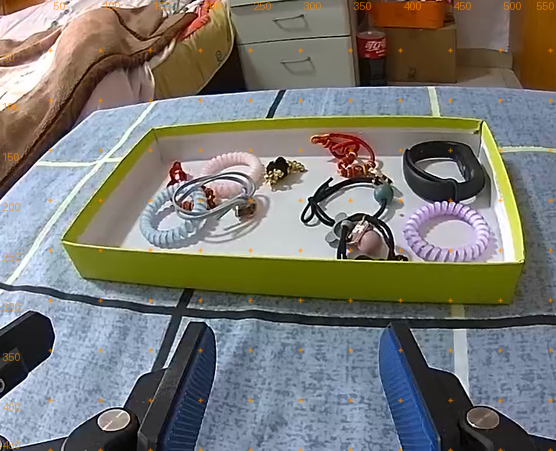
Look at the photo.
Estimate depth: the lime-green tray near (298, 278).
Approx. 23.3cm.

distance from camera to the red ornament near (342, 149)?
Approx. 34.1cm.

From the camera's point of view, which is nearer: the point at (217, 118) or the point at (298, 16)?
The point at (217, 118).

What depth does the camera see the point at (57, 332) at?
Approx. 25.3cm.

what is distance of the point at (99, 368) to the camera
Approx. 22.8cm.

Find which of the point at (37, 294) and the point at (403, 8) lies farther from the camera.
The point at (403, 8).

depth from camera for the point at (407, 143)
Approx. 32.8cm.

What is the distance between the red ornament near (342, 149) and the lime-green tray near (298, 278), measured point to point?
Approx. 14.4cm.

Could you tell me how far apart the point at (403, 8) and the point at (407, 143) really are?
Approx. 135.3cm.

